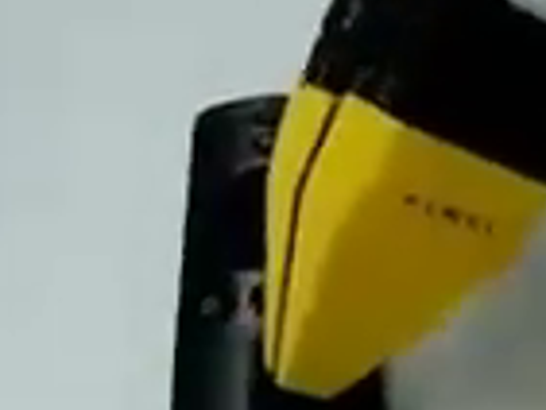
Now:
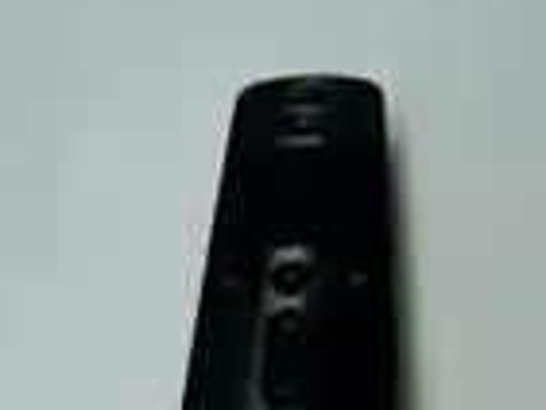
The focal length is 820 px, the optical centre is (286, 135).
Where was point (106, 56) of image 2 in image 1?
out of view
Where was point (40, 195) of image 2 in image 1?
out of view
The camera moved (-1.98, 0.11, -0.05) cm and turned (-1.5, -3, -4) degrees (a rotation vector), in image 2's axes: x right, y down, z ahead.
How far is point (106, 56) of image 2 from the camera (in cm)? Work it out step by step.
Match in image 1: out of view, so can't triangulate
Estimated depth: about 23.8 cm
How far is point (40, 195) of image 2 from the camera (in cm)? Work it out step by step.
Match in image 1: out of view, so can't triangulate
Estimated depth: about 19.3 cm
